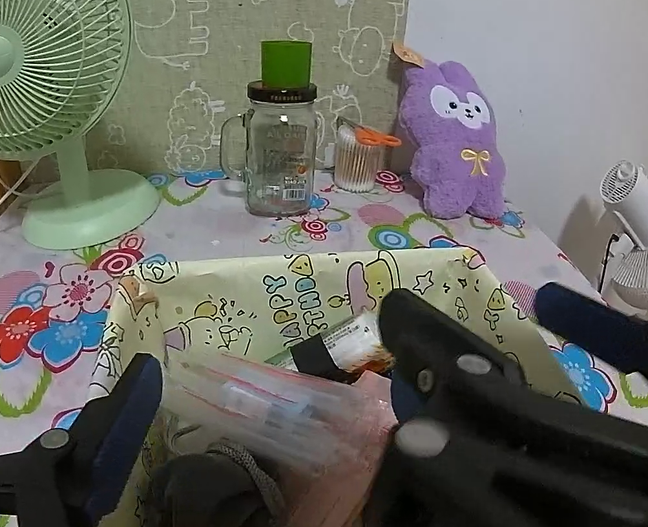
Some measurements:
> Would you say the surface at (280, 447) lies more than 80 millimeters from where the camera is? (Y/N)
Y
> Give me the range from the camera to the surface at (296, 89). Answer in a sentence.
The camera's distance to the surface at (296, 89) comes out to 361 millimeters.
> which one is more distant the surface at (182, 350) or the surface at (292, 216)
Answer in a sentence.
In this photo, of the surface at (182, 350) and the surface at (292, 216), the more distant one is the surface at (292, 216).
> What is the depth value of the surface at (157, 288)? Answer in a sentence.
The surface at (157, 288) is at a depth of 183 millimeters.
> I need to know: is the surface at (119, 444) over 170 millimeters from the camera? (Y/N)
N
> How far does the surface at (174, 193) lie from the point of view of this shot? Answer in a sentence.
The camera's distance to the surface at (174, 193) comes out to 461 millimeters.
